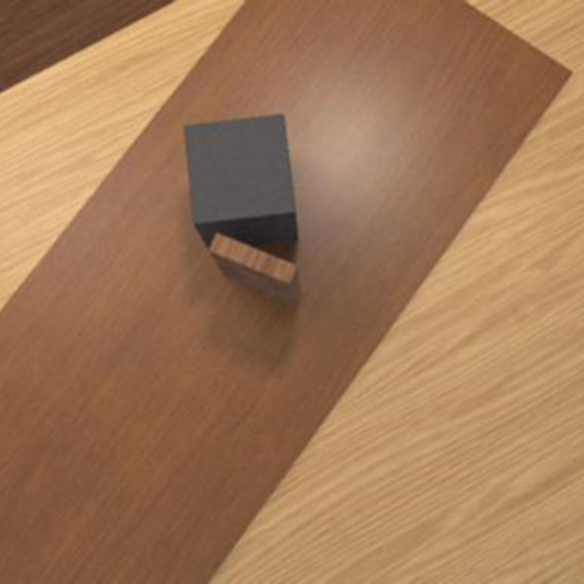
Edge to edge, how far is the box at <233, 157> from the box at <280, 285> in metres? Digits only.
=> 0.01
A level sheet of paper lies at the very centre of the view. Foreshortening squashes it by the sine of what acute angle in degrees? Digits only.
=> 80
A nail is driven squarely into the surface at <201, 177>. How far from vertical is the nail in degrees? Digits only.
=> 0
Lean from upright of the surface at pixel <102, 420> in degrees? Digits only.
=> 90
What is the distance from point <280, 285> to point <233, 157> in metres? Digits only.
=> 0.11
